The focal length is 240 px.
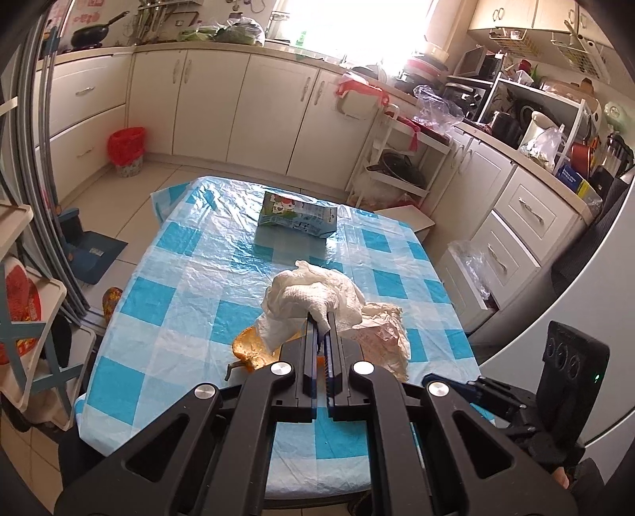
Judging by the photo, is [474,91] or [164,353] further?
[474,91]

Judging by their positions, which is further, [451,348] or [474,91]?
[474,91]

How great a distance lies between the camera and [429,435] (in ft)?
0.169

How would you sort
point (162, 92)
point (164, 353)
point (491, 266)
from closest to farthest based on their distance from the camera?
point (164, 353) → point (491, 266) → point (162, 92)

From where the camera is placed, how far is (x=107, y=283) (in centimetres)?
61.4

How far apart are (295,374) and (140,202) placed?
125.3cm

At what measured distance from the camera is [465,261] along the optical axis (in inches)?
31.46

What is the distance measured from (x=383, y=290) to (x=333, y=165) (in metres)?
1.136

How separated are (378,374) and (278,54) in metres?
1.366

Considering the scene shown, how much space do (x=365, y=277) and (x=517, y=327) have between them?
0.874 meters

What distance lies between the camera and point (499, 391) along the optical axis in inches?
6.17

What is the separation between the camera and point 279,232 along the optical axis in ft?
1.307

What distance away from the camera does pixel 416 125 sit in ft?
3.093

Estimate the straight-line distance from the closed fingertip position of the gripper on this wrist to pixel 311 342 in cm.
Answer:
3.9

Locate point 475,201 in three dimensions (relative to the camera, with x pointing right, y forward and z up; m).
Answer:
(0.686, 0.870, 0.243)

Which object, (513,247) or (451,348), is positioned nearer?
(451,348)

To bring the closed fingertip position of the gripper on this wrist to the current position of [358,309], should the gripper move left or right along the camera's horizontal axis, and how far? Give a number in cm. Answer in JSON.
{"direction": "right", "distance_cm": 2.7}

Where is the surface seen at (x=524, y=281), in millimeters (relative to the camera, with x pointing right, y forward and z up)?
(690, 586, -75)

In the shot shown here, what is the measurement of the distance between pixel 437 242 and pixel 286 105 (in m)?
1.045

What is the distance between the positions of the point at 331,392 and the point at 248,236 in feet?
1.060

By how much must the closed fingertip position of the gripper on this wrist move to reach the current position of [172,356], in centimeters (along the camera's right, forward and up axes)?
(-14.2, 6.7, -6.2)

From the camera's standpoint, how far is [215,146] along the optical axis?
1.229 meters

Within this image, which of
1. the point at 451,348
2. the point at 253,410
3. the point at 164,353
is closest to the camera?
the point at 253,410

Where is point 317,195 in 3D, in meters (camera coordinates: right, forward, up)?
(0.012, 1.438, 0.380)

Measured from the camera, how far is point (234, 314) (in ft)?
0.865

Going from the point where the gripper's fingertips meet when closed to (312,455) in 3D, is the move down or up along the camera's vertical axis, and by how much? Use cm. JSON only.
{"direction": "down", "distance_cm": 14.5}

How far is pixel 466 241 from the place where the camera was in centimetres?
84.2
